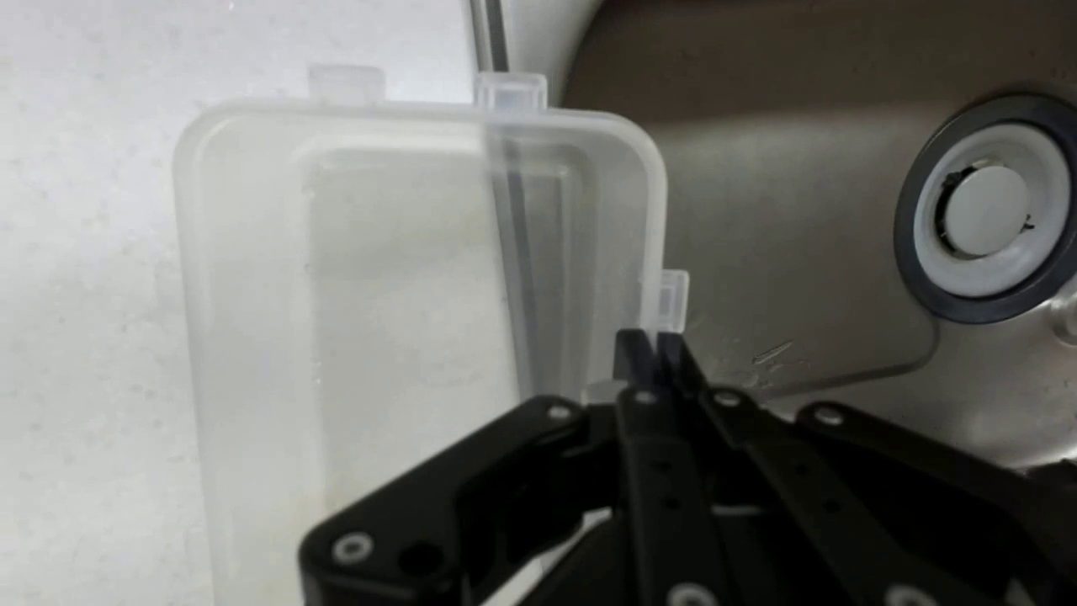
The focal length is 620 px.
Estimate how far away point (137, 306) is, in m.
0.239
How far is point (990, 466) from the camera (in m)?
0.107
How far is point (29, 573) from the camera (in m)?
0.255
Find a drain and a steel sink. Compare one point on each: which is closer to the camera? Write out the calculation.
Drain: at (986, 211), depth: about 51.8 cm
Steel sink: at (782, 219), depth: about 46.5 cm
Depths: 46.5 < 51.8
Closer to the camera: steel sink
